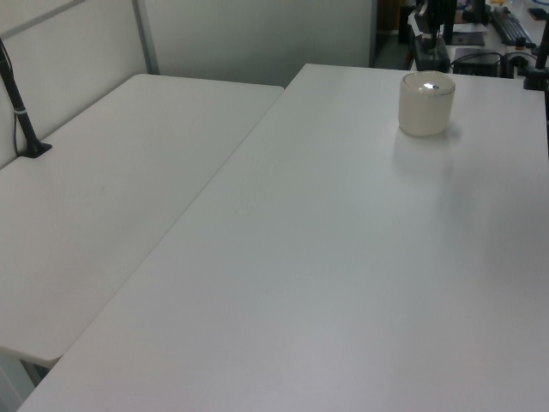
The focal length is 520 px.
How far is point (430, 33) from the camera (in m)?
1.13
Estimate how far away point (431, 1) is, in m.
1.06
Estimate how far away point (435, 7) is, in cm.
108.6
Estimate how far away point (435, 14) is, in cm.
109.4
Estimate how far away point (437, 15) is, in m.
1.10
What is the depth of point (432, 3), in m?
1.07
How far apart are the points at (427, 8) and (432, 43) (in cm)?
9.1
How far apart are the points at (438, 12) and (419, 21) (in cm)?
4.9
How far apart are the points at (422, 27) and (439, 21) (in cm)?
4.6
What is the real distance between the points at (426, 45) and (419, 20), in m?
0.08
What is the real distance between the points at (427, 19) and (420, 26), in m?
0.03
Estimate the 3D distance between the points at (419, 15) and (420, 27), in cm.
4.0
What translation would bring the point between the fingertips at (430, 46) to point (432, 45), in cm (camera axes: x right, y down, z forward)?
0.2, 0.2, -1.3
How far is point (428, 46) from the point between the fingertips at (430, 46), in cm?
1.4
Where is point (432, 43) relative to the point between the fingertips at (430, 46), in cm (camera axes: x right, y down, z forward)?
0.1, -0.2, -1.7
